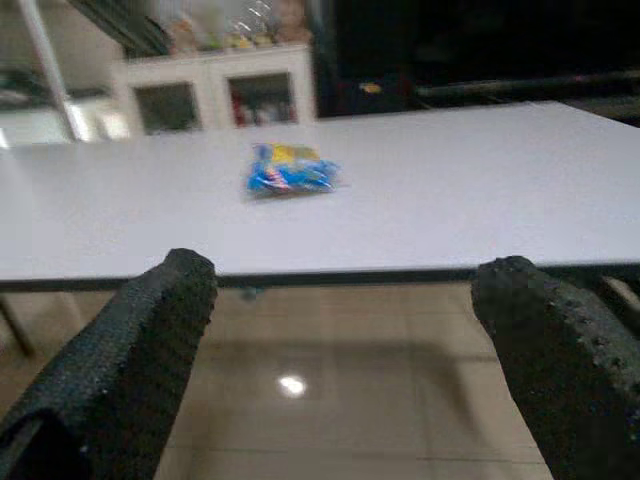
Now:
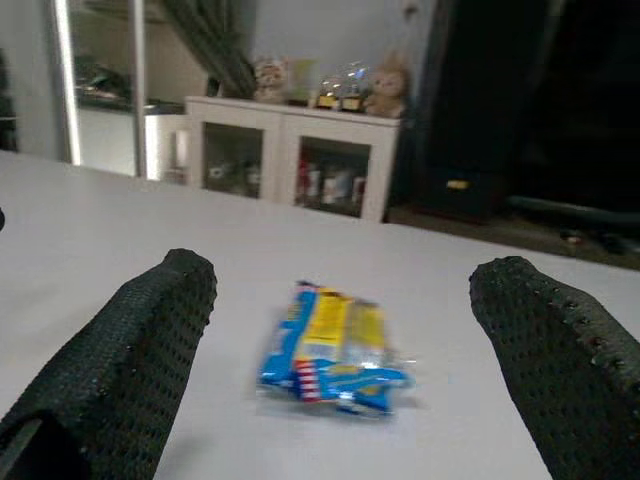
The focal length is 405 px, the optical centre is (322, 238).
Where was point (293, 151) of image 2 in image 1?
[222, 95]
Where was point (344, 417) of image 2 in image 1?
[304, 197]
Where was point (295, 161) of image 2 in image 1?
[227, 103]
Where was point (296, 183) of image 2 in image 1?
[234, 123]
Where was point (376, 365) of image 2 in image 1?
[317, 164]
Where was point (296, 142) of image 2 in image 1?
[223, 85]
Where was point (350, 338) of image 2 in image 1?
[299, 158]
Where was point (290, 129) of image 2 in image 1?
[214, 74]
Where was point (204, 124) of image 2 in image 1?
[131, 90]
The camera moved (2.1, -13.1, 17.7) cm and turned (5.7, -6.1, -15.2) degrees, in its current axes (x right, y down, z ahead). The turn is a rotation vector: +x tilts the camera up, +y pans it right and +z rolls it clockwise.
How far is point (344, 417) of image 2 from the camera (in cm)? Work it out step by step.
Same point in image 1: (304, 197)
Lens distortion: small
Without the rotation = (304, 197) rotated by (-5.7, 6.1, 15.2) degrees = (353, 239)
Parallax in y = 239 - 417 = -178 px
Pixels from centre = 239 - 238 = 1 px
Depth = (focal length * move down - pixels from centre * move ahead) / parallax = (405 * (-13.1) - 1 * 17.7) / (-178) = (-5305.5 - 17.7) / (-178) = -5323.2 / (-178) = 29.9 cm
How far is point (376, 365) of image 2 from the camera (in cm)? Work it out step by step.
Same point in image 1: (317, 164)
Lens distortion: small
Without the rotation = (317, 164) rotated by (-5.7, 6.1, 15.2) degrees = (374, 211)
Parallax in y = 211 - 365 = -154 px
Pixels from centre = 211 - 238 = -27 px
Depth = (focal length * move down - pixels from centre * move ahead) / parallax = (405 * (-13.1) - (-27) * 17.7) / (-154) = (-5305.5 - (-477.9)) / (-154) = -4827.6 / (-154) = 31.3 cm
